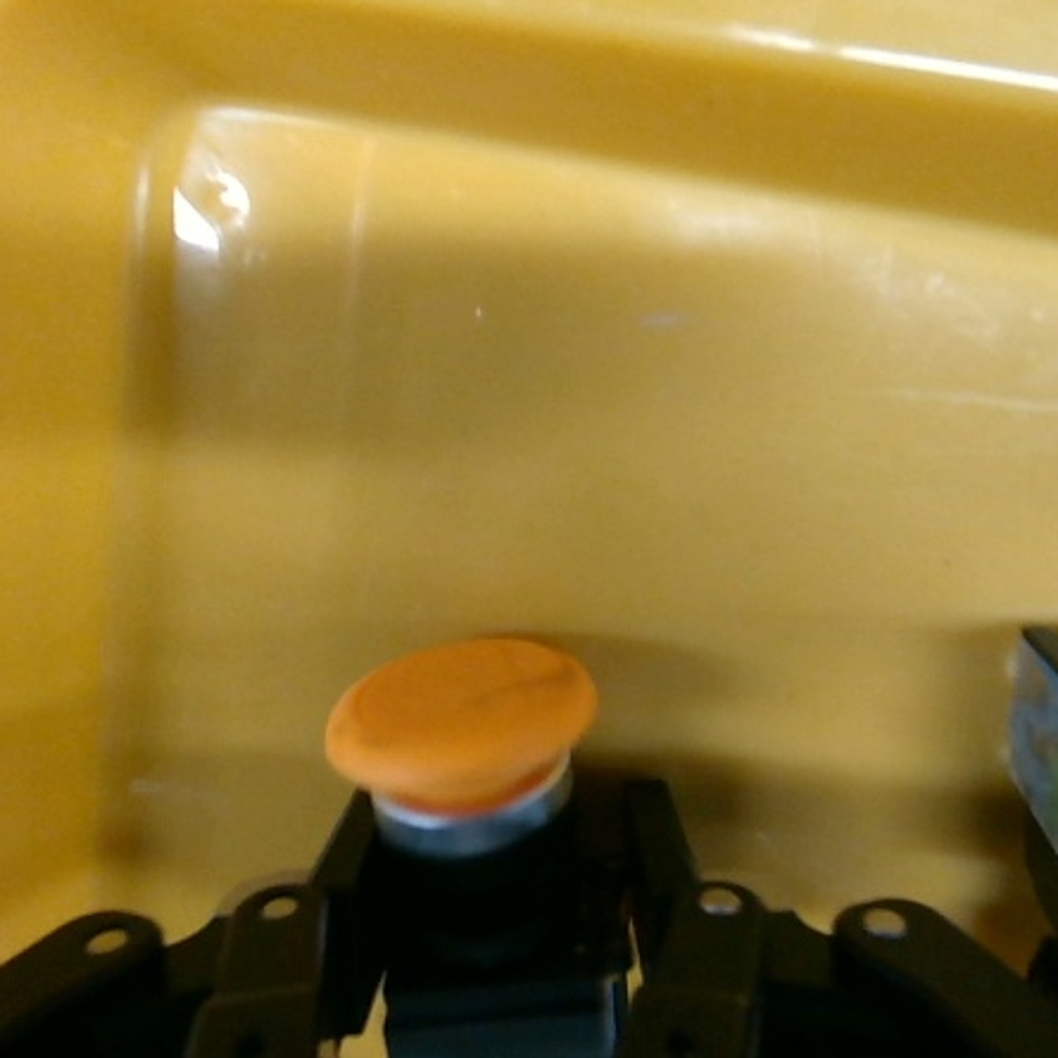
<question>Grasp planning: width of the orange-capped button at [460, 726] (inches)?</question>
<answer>Looks like 1.5 inches.</answer>
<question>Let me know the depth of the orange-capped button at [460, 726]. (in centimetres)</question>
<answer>I'd estimate 12.7 centimetres.</answer>
